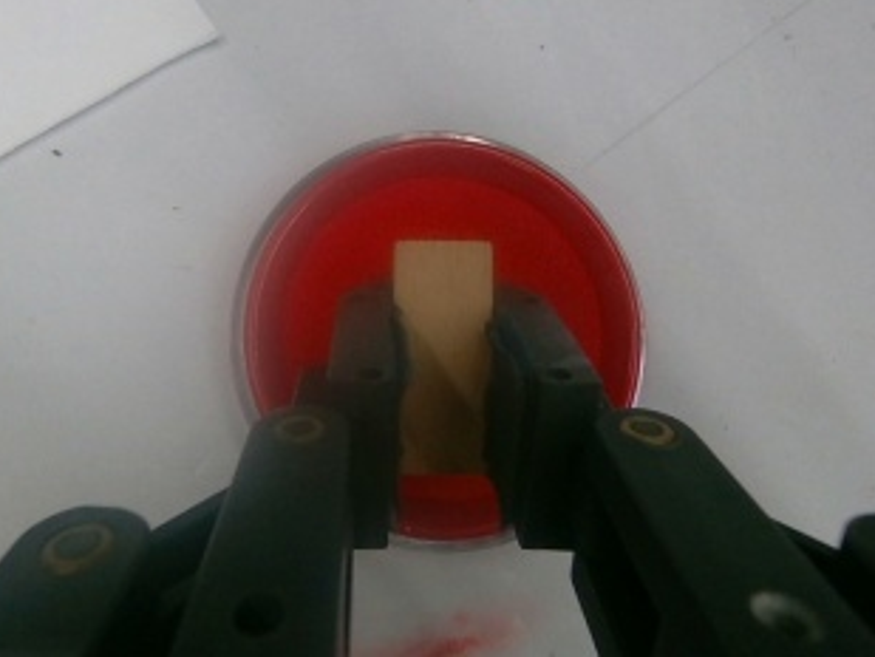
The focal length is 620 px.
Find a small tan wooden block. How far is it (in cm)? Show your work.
Pixel: (440, 267)
Endpoints: (443, 242), (443, 471)
Size in pixels = 471 − 242 = 229 px
Actual size ≈ 3.5 cm
Depth = focal length × actual size ÷ size in pixels = 620 × 3.5 ÷ 229 = 9.5 cm
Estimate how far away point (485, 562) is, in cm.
12.5
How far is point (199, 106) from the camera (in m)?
0.130
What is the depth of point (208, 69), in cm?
13.1
